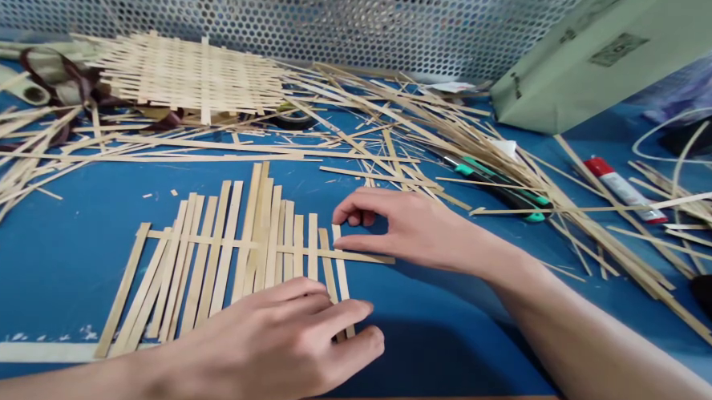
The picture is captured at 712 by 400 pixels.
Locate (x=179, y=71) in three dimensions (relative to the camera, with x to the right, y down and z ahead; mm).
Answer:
(-220, -217, 305)

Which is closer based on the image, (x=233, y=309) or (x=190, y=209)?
(x=233, y=309)

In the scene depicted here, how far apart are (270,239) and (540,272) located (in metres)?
0.213

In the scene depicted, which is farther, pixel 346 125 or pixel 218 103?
pixel 346 125

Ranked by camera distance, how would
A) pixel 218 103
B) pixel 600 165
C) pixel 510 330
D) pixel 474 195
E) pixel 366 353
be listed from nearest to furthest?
pixel 366 353
pixel 510 330
pixel 218 103
pixel 474 195
pixel 600 165

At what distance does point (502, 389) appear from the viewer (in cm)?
23.2

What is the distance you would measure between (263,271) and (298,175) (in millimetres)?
162

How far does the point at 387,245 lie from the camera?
0.771 ft

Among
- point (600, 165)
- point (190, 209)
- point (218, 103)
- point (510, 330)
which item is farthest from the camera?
point (600, 165)

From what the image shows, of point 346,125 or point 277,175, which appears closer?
point 277,175

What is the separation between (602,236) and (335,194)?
0.309 metres

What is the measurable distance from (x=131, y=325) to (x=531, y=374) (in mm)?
352

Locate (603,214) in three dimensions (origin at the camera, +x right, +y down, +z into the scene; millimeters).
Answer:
(312, 32, 434)

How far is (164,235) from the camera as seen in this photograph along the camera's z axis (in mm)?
207

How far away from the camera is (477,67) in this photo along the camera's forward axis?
0.537 meters

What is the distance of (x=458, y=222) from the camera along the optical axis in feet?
0.746

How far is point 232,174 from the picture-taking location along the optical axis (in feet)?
0.928

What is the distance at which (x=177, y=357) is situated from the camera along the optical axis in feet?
0.351

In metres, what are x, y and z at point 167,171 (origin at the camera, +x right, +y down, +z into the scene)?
(-0.216, -0.047, 0.257)

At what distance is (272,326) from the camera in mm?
122

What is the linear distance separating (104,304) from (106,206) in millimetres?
130

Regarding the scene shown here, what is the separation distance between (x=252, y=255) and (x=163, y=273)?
0.084 m

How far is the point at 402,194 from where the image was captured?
24.5cm
